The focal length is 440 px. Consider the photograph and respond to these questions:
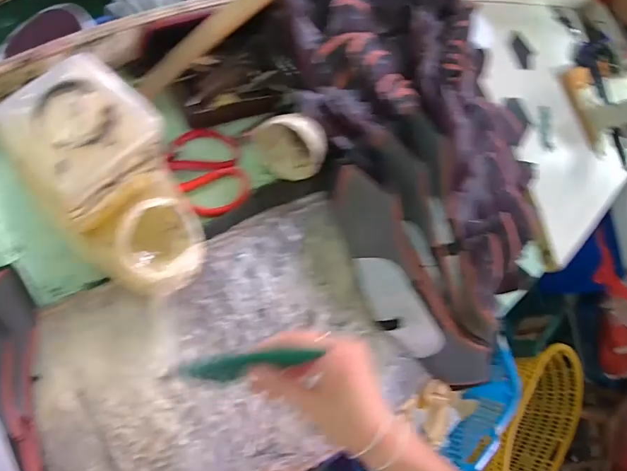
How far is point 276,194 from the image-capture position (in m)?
0.488

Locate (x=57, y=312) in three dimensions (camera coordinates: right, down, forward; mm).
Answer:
(-225, 67, 338)

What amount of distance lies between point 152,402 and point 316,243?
240 millimetres

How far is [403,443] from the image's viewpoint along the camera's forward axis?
310 mm

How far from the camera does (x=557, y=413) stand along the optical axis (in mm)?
1573

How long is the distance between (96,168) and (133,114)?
5.3cm

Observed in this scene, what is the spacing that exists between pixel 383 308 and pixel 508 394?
1.882 ft

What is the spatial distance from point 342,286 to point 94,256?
264mm

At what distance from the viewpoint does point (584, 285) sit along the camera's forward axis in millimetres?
1968

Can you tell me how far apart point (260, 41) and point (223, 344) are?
1.196 ft

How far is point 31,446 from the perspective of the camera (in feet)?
0.939

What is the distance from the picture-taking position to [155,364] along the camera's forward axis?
374 mm

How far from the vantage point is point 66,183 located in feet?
0.937

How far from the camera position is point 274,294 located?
17.62 inches

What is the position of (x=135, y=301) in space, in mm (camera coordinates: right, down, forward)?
(-161, 60, 374)

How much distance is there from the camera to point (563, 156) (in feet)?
2.876

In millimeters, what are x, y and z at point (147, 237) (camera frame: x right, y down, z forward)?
(-145, 1, 367)
